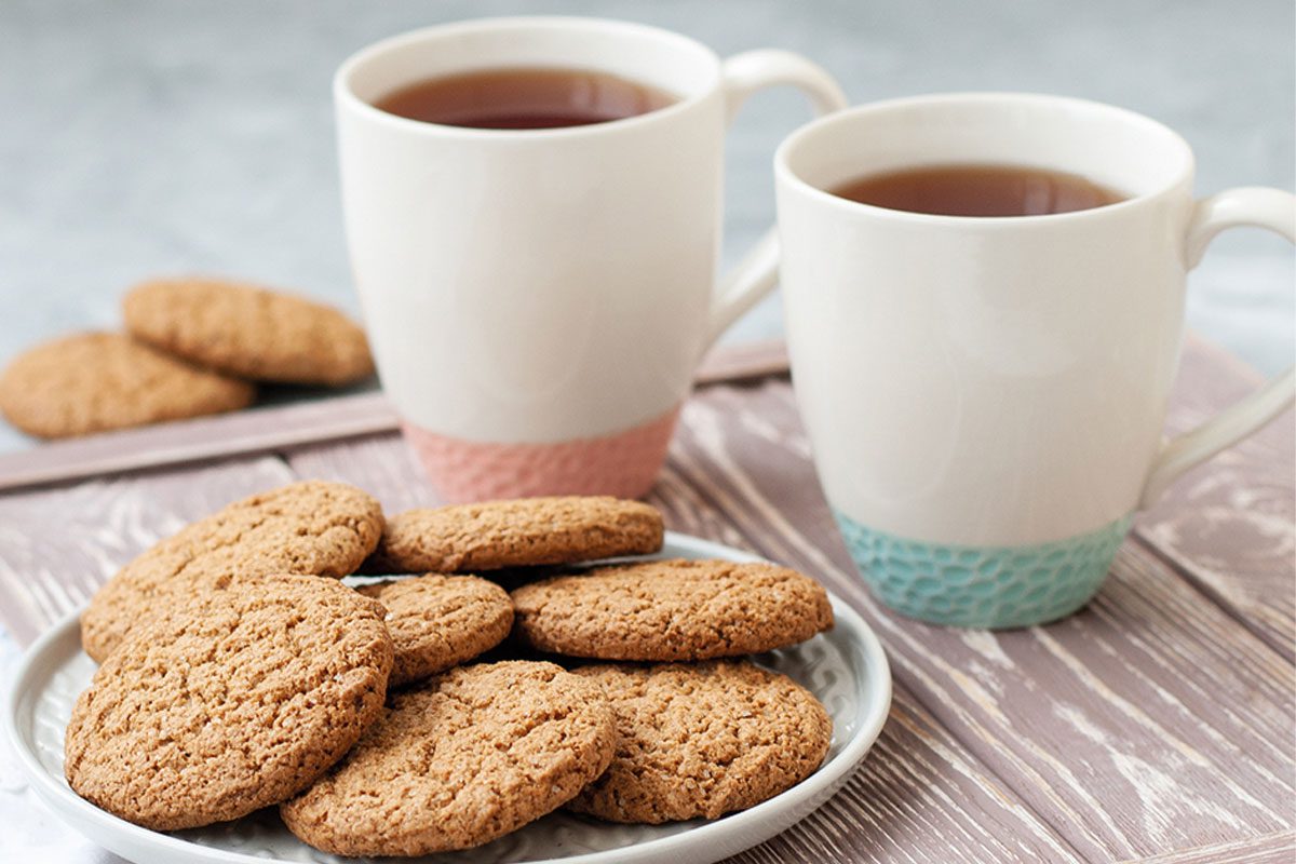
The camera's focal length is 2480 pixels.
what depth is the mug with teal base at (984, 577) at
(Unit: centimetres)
around 54.5 centimetres

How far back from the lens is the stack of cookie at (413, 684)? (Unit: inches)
around 19.1 inches

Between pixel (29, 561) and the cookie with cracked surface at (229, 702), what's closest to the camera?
the cookie with cracked surface at (229, 702)

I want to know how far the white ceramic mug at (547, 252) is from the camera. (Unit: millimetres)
around 566 millimetres

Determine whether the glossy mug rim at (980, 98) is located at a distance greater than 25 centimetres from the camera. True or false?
true

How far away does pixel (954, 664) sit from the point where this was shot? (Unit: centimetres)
around 54.0 centimetres

